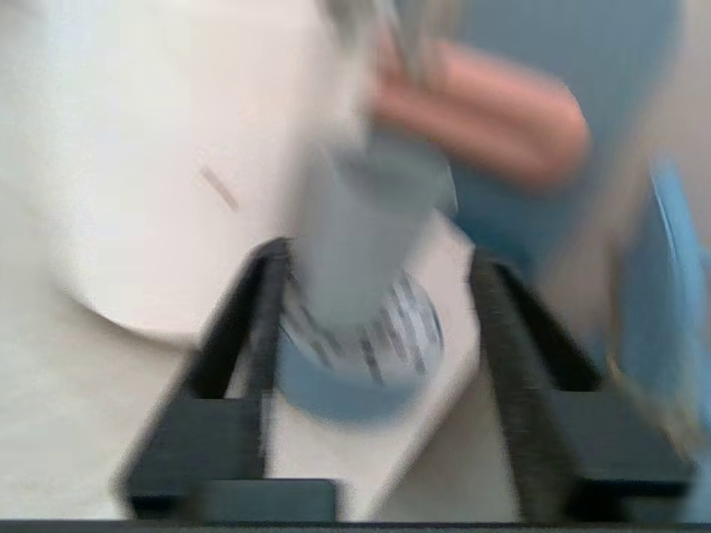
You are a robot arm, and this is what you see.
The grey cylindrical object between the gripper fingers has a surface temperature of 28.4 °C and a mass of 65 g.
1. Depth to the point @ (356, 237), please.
That's 29.7 cm.
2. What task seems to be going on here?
Possibly grasping or placing an object
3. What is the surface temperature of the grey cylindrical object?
Its surface temperature is 28.4 °C.
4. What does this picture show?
It shows a blurred view of a black two-fingered gripper around a grey cylindrical object and a striped, blue-bottomed item, with white, pinkish and blue things nearby.
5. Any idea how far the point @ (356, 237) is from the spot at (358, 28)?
It comes to 11.8 cm.
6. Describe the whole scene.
This is a blurry close-up with two black gripper fingers reaching up from the bottom. Between them is a grey, roughly cylindrical object above a round item with dark and light stripes and a blue lower part. A large white rounded shape is on the left, and a reddish-pink rounded object and blue areas are on the right.
